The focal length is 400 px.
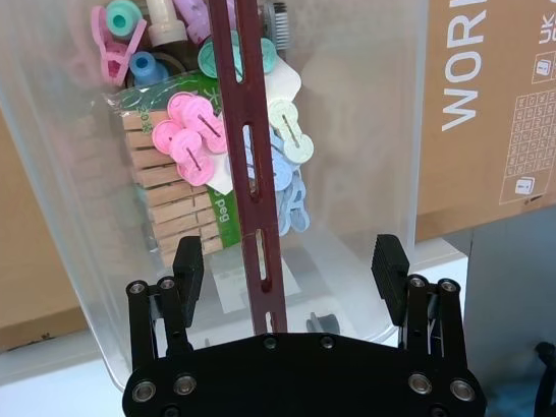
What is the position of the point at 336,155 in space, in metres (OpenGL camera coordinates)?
(0.056, 0.051, -0.385)

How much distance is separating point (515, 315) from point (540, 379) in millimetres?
395

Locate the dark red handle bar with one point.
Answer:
(247, 145)

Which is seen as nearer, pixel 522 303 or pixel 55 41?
pixel 55 41

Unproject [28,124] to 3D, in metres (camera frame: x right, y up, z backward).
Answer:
(-0.110, 0.037, -0.171)

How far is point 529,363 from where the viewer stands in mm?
1566

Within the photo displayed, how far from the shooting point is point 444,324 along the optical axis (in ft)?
0.467

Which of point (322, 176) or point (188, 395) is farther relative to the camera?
point (322, 176)

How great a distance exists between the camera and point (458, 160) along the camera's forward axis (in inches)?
16.88

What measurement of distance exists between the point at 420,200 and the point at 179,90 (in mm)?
279

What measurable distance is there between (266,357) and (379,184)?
0.322 meters

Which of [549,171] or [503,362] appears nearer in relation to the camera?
[549,171]

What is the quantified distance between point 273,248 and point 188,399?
0.101 meters

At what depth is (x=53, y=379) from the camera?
370 millimetres

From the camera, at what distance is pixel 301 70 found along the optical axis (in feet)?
1.124

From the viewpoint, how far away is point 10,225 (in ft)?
1.085

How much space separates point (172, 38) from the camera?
28.4 centimetres

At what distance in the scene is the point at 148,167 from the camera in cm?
31.1
